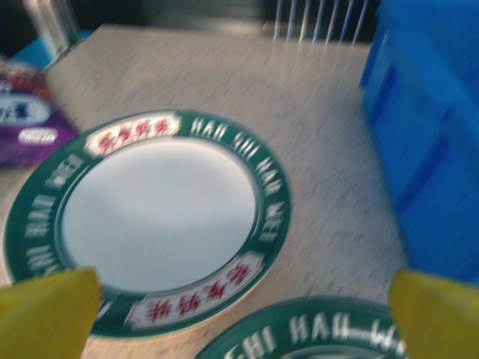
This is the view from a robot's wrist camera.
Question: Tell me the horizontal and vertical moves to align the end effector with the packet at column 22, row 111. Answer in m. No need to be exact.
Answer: 0.17 m to the left and 0.02 m up should do it.

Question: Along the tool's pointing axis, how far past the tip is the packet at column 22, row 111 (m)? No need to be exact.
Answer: 0.16 m more.

